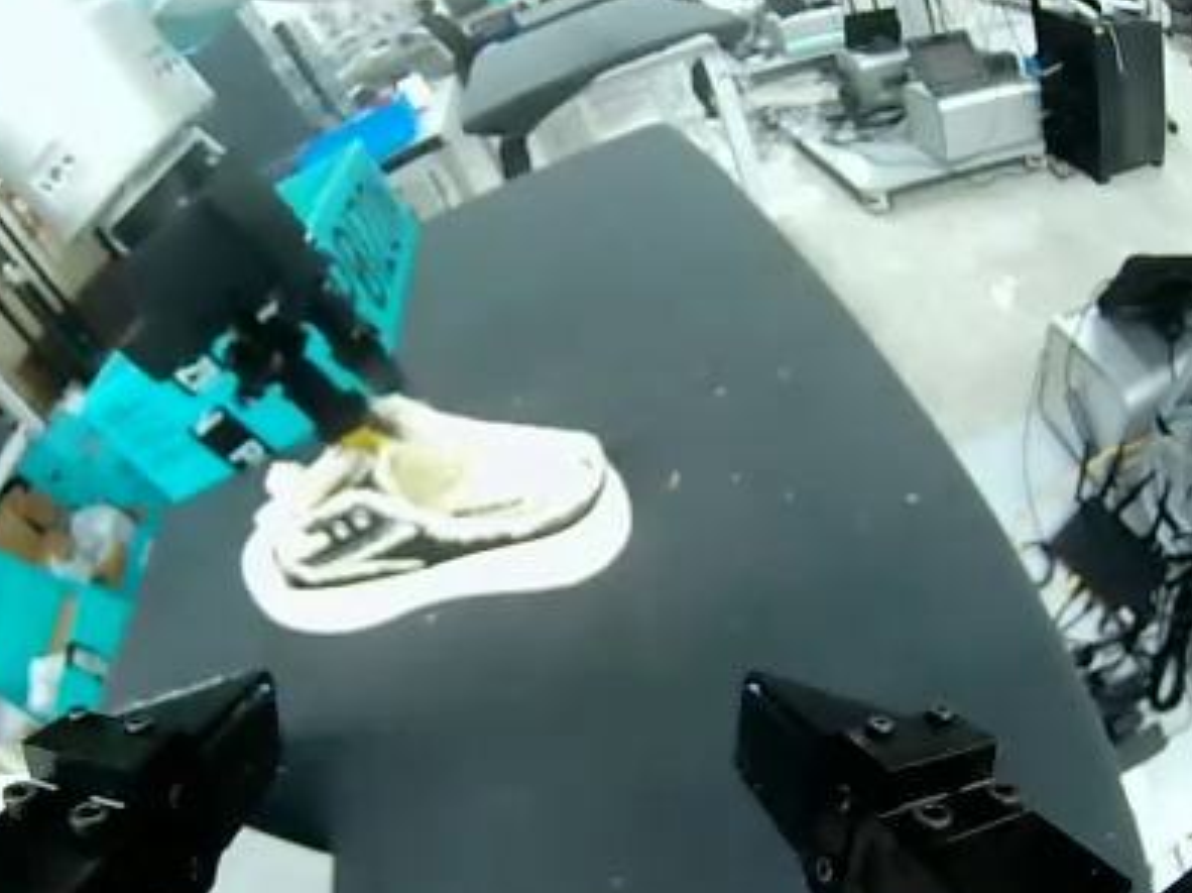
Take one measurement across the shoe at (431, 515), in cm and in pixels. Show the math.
Actual size: about 12.1 cm
Edge pixels: (407, 400), (450, 601)
Size in the image = sqrt((450 - 407)^2 + (601 - 400)^2) = 206 px
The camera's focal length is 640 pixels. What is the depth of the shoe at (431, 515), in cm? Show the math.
Depth = focal length * actual size / size in the image = 640 * 12.1 / 206 = 37.6 cm
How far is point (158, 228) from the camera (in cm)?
22.9
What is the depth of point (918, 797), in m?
0.061
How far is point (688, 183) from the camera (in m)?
0.600
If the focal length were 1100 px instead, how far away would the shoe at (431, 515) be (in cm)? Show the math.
Depth = focal length * actual size / size in the image = 1100 * 12.1 / 206 = 64.6 cm
